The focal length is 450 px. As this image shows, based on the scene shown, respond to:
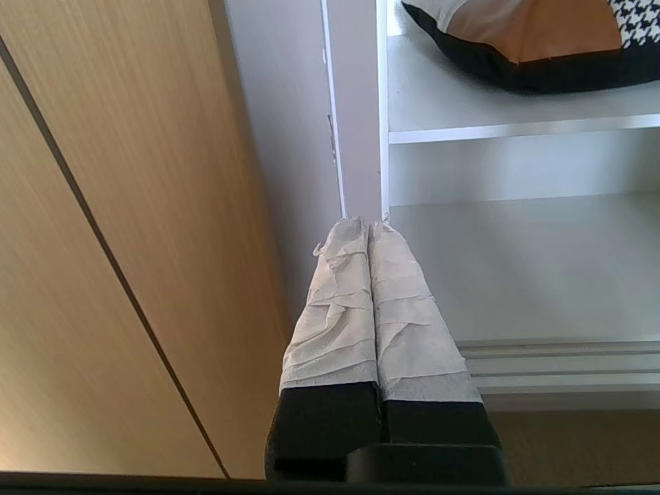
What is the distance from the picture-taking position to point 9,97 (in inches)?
11.44

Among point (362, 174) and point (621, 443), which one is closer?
point (362, 174)

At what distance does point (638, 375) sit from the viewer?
0.784m

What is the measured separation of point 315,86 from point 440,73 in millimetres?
368

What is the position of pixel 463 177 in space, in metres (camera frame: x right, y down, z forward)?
(0.331, -0.173, 1.123)

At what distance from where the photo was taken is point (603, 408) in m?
0.804

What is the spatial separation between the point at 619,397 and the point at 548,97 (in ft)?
1.774

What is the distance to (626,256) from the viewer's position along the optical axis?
980mm

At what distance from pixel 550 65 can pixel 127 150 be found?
541mm

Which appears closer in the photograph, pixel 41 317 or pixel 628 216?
pixel 41 317

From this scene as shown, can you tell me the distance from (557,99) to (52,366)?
0.713m

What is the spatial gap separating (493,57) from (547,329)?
530 millimetres

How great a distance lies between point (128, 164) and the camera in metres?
0.331

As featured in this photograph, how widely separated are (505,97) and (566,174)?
1.883 ft

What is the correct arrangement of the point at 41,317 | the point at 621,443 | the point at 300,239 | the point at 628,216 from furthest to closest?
1. the point at 628,216
2. the point at 621,443
3. the point at 300,239
4. the point at 41,317

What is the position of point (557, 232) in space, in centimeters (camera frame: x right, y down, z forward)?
(53.6, -3.4, 106.0)

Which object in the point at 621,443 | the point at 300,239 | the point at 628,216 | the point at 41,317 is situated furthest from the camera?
the point at 628,216

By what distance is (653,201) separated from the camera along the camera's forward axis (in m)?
1.091

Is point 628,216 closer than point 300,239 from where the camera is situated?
No

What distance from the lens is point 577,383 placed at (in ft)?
2.568

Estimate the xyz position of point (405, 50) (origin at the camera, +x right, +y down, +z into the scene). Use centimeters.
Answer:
(13.9, -36.1, 82.4)

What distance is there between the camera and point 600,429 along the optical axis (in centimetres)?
77.9

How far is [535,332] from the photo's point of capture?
0.865m
